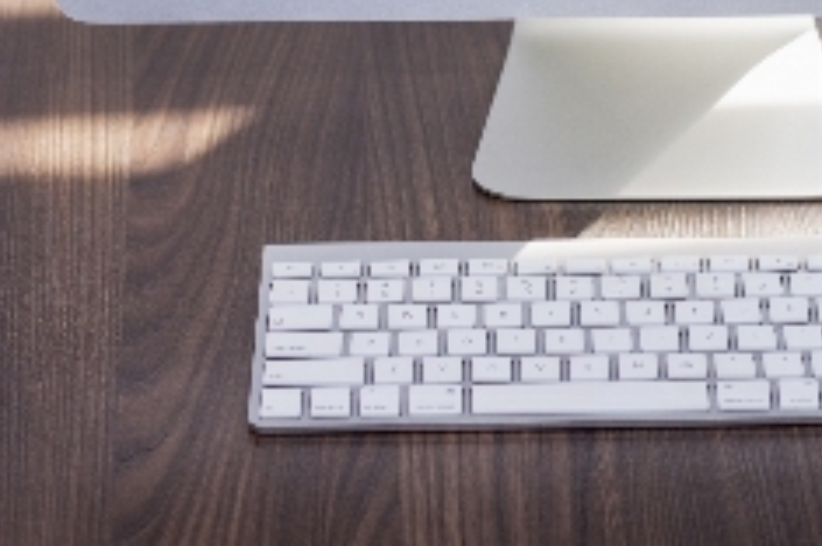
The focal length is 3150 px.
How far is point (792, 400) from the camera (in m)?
1.20
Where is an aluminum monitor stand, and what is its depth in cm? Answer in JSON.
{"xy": [669, 113], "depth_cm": 139.5}
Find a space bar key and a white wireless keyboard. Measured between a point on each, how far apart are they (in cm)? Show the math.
Space bar key: pixel (589, 397), depth: about 119.6 cm
White wireless keyboard: pixel (606, 337), depth: about 121.8 cm
Gap in the image plane: about 2.1 cm
Depth gap = 121.8 - 119.6 = 2.2 cm
Total distance = sqrt(gap in the image plane^2 + depth gap^2) = sqrt(2.1^2 + 2.2^2) = 3.0 cm
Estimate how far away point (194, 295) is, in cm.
128.9
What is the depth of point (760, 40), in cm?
144.4
